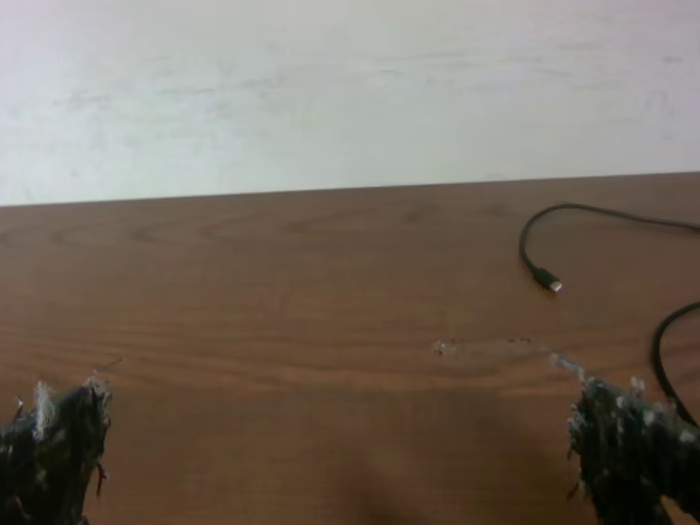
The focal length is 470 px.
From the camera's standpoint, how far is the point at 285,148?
60.7 centimetres

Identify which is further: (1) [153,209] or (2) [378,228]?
(1) [153,209]

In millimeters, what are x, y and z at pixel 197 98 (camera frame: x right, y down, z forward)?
(-191, -206, 583)

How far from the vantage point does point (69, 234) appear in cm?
58.1

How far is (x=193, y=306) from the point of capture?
424 mm

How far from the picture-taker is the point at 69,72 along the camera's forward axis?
0.578m

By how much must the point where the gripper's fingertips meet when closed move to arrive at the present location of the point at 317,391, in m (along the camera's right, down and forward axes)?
(-0.018, 0.055, 0.231)

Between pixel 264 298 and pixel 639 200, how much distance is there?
0.412 m

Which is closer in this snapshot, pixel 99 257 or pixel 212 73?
pixel 99 257

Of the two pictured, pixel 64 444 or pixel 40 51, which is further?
pixel 40 51

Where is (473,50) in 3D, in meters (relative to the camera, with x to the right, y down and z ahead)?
(0.136, -0.236, 0.529)

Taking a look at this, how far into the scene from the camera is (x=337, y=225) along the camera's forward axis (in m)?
0.535

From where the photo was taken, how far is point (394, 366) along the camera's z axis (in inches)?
13.42

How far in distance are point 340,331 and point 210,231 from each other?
9.96 inches

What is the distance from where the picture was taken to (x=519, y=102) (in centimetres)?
55.5

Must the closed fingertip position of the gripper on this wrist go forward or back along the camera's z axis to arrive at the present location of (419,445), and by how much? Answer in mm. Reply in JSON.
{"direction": "forward", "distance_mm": 189}

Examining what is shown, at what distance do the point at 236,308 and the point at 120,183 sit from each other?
1.193 feet

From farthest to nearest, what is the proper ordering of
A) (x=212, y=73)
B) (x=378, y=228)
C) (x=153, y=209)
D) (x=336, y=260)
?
(x=153, y=209)
(x=212, y=73)
(x=378, y=228)
(x=336, y=260)

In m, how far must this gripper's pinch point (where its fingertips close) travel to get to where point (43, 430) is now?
0.050

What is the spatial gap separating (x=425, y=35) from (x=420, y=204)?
18.7 cm

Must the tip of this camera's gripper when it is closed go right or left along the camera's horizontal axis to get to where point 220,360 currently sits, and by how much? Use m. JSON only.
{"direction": "left", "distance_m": 0.095}

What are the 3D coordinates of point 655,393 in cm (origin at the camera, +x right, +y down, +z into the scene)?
(19.0, 8.1, 30.1)

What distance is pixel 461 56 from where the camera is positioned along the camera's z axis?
1.748ft

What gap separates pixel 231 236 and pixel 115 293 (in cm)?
13.7

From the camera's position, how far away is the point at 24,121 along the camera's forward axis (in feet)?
2.031

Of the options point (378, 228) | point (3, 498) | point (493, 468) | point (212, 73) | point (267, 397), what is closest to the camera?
point (3, 498)

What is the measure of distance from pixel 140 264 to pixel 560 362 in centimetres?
41.1
